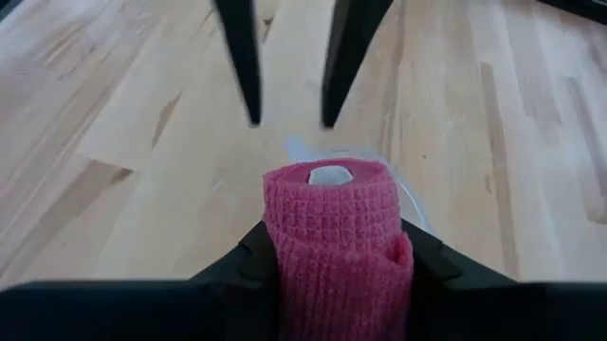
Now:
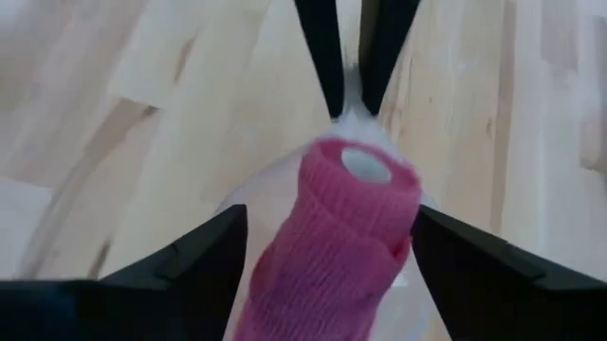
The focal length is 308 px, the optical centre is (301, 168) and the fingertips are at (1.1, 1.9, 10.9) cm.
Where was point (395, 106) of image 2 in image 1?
[389, 162]
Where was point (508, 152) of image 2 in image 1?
[512, 207]
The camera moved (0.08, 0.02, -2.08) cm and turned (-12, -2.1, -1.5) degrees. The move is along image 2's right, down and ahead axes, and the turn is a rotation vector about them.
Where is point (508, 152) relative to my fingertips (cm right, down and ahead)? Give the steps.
Match in image 1: (512, 207)
Lens distortion: small
Corrected for the turn = (512, 207) rotated by (12, 2.1, 1.5) degrees = (527, 148)
Shift in x = 527 - 508 = 19 px
Pixels from centre = 527 - 301 = 226 px
Depth = (focal length * move right - pixels from centre * move ahead) / shift = (308 * 0.08 - 226 * (-2.08)) / 19 = (24.64 - (-470.08)) / 19 = 494.72 / 19 = 26.0 cm
Right of the camera ≈ 17.7 cm
Down from the camera ≈ -1.4 cm
From the fingertips = (right, down, depth) - fingertips = (17.7, -1.4, 26.0) - (1.1, 1.9, 10.9) = (16.6, -3.3, 15.1) cm
Would the fingertips close on that exact spot? no
